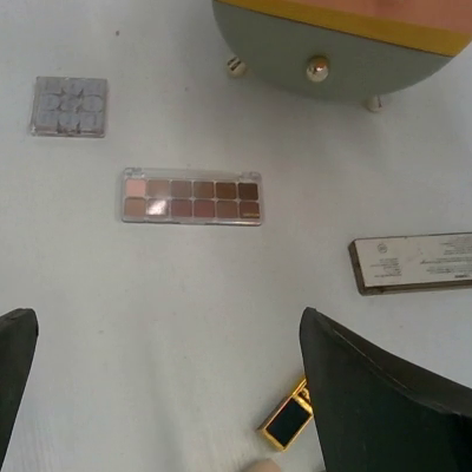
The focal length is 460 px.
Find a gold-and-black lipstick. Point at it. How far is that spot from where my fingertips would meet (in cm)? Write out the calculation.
Where the fingertips would meet: at (167, 322), depth ~ 14.9 cm
Gold-and-black lipstick: at (287, 417), depth ~ 34.4 cm
Ahead = object depth - fingertip depth = 34.4 - 14.9 = 19.5 cm
Right of the fingertips ~ 8.1 cm
Down from the fingertips ~ 9.2 cm
Straight-line distance = sqrt(ahead**2 + right**2 + down**2) = sqrt(19.5**2 + 8.1**2 + 9.2**2) = 23.0 cm
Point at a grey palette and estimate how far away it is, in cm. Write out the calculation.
Pixel: (70, 105)
Opposite edges: (33, 105), (106, 108)
Span in pixels = sqrt((106 - 33)**2 + (108 - 105)**2) = 73 px
Physical span ~ 7.2 cm
Distance from the camera = focal length * physical span / span in pixels = 460 * 7.2 / 73 = 45.4 cm
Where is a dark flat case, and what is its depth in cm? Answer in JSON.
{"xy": [423, 263], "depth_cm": 41.4}
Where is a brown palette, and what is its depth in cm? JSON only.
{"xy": [189, 196], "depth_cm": 42.9}
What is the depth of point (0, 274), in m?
0.392
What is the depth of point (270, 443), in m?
0.356
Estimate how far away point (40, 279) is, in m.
0.393
